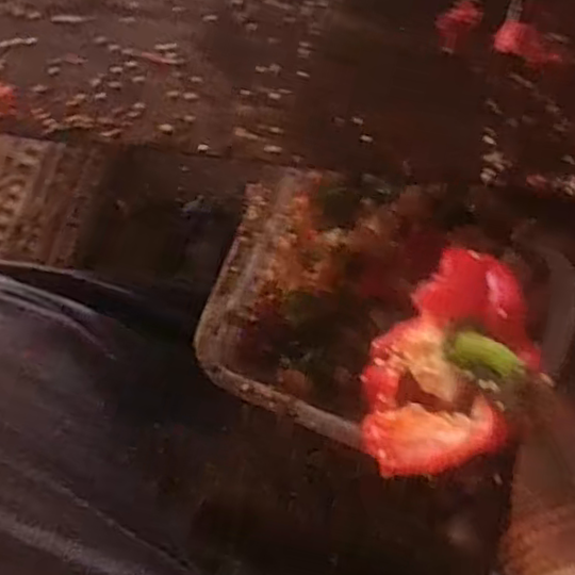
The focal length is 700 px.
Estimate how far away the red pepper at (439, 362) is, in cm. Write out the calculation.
Edges: (450, 247), (450, 470)
Actual size: about 13.1 cm
Size in pixels = 470 - 247 = 223 px
Depth = focal length * actual size / size in pixels = 700 * 13.1 / 223 = 41.1 cm
